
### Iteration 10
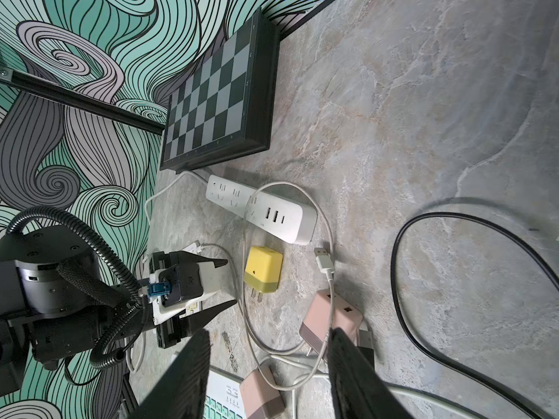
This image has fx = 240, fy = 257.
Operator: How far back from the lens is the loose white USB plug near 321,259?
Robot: Roughly 233mm from the viewpoint.
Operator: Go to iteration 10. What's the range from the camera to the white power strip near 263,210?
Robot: The depth is 288mm.
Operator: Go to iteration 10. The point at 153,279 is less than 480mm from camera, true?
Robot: Yes

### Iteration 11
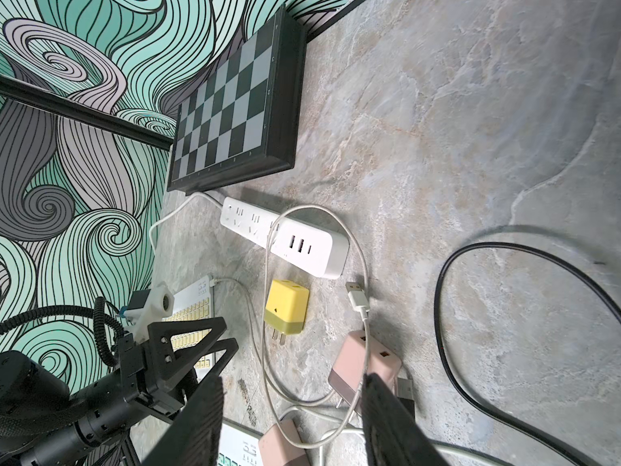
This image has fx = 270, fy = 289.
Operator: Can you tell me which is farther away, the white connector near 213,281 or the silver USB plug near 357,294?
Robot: Looks like the white connector.
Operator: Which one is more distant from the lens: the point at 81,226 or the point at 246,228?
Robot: That's the point at 81,226.
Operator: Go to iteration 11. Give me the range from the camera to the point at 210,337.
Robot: That's 308mm.
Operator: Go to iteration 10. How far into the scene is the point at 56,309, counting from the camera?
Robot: I'd estimate 212mm.
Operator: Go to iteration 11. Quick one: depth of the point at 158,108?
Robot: The camera is 601mm from the point at 158,108.
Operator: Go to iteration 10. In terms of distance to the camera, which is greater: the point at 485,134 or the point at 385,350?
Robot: Looks like the point at 385,350.
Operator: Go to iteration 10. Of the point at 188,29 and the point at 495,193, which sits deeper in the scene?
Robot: It's the point at 188,29.
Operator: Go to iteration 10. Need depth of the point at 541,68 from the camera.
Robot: Close to 156mm.
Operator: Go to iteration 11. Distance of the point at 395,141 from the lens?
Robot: It's roughly 243mm from the lens.
